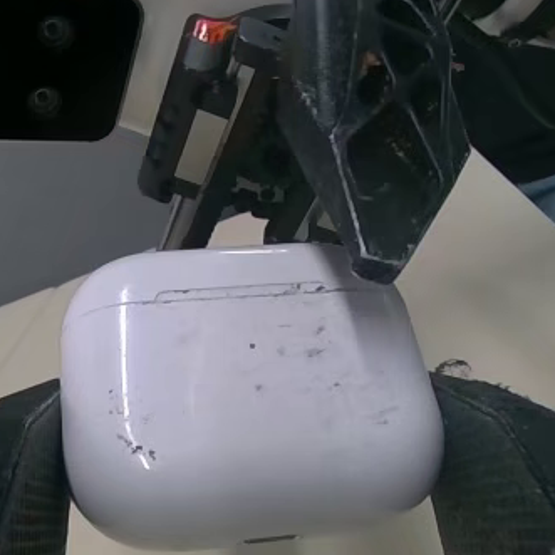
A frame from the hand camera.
| true width of the small glossy white earbud case at (250, 398) | 0.05m |
| distance camera to the small glossy white earbud case at (250, 398) | 0.08m |
